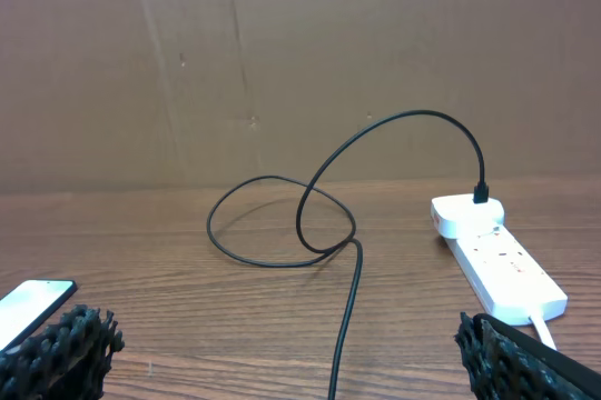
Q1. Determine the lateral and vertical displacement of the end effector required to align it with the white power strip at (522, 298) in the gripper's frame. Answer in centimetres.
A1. It's 19.6 centimetres to the right and 13.5 centimetres down in the gripper's frame.

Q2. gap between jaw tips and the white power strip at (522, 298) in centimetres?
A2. It's 29.4 centimetres.

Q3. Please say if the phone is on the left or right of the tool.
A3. It's left for the phone.

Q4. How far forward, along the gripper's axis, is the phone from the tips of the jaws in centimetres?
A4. 21.2 centimetres or so.

